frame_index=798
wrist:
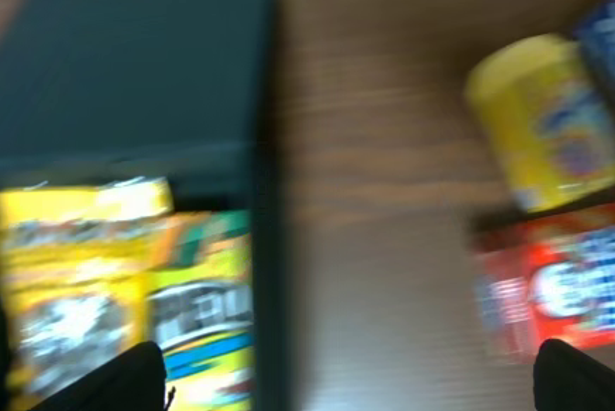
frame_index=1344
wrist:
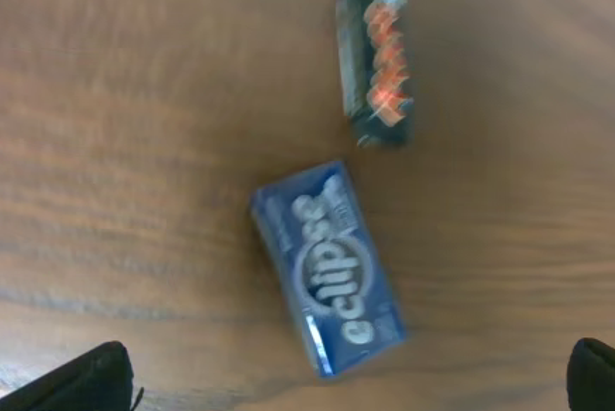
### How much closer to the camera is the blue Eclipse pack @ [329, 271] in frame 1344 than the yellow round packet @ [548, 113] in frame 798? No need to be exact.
3 inches

